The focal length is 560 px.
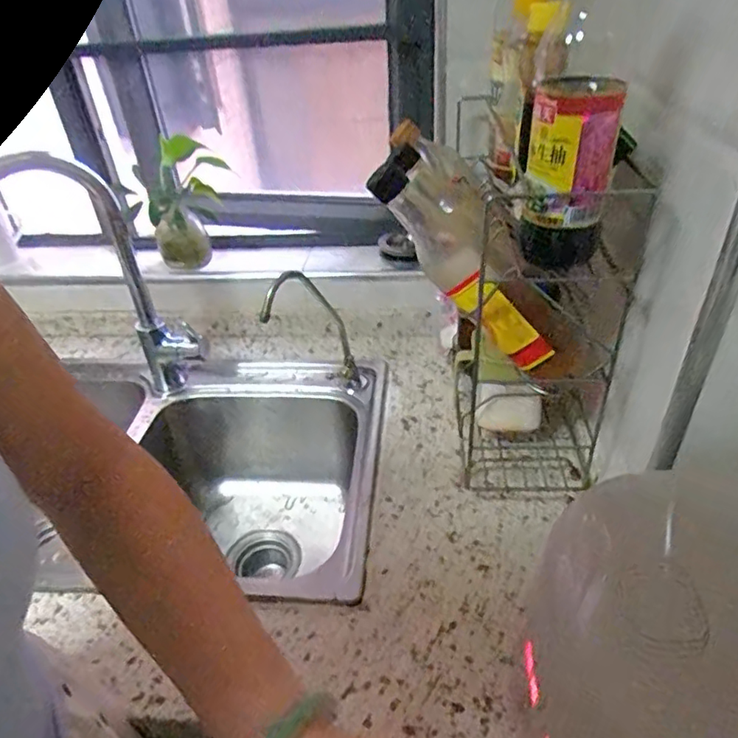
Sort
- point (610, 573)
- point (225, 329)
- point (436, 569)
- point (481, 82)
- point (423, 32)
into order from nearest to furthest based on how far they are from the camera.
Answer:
point (610, 573) → point (436, 569) → point (481, 82) → point (423, 32) → point (225, 329)

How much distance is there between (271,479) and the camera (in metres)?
0.920

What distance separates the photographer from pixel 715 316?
490 mm

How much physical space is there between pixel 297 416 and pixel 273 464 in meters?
0.113

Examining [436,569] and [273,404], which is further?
[273,404]

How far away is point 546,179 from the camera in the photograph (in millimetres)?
413

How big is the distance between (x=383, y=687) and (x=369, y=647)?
0.118 ft

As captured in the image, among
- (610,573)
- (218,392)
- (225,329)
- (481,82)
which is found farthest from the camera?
(225,329)

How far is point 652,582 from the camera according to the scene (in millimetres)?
377

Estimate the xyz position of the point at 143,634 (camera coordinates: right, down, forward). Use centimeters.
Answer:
(-13.7, 16.1, 34.0)

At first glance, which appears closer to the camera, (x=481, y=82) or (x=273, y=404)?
(x=481, y=82)

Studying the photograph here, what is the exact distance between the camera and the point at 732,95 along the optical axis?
37.0cm

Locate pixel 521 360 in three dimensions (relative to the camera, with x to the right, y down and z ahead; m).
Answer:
(0.150, -0.009, 0.550)

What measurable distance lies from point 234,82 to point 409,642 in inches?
92.49

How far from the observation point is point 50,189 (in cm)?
122.6

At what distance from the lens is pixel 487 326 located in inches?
20.41

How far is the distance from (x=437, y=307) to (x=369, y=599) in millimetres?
438

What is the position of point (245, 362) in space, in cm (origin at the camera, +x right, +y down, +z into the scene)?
(-19.5, -1.1, 88.4)

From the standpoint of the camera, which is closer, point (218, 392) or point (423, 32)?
point (423, 32)

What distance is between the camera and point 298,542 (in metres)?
0.863

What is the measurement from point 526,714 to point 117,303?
827 millimetres

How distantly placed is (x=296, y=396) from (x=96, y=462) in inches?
19.66

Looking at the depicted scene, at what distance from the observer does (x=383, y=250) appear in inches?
35.35
